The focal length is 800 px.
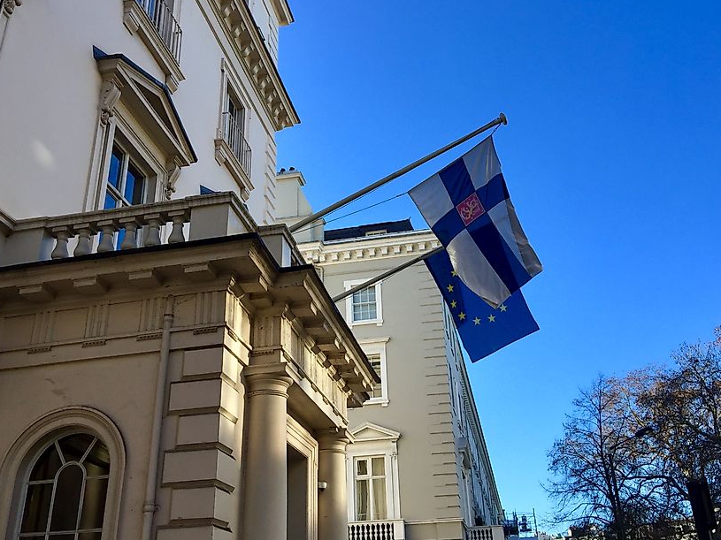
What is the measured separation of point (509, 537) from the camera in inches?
2683

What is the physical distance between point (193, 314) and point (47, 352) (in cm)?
196

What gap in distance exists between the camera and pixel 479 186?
14081mm

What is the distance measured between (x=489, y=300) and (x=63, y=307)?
274 inches

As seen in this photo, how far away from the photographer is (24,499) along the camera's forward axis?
31.5 feet

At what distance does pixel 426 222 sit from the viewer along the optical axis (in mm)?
14068

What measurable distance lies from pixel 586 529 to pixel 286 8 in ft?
78.8

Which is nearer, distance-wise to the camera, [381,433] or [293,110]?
[293,110]

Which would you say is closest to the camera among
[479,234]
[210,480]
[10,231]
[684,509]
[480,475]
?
[210,480]

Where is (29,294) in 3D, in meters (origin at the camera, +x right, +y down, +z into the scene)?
(-4.19, 0.31, 10.16)

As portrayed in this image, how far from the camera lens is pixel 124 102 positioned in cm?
1432

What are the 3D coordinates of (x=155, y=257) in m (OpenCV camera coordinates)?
(-2.53, -0.15, 9.89)

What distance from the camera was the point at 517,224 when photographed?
14285 mm

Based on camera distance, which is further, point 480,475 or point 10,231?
point 480,475

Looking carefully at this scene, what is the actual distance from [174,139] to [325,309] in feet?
19.3

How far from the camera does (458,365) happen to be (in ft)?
150

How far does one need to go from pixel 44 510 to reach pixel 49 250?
3.40m

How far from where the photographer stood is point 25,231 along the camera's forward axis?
426 inches

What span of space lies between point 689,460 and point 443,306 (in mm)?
12189

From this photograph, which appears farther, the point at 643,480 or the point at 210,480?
the point at 643,480

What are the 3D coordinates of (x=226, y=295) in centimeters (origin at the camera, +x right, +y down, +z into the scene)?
(-166, 32, 997)

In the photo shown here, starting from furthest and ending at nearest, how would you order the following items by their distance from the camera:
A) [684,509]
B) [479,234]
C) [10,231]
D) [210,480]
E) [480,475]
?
[480,475] > [684,509] > [479,234] > [10,231] > [210,480]

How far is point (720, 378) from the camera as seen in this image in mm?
33147
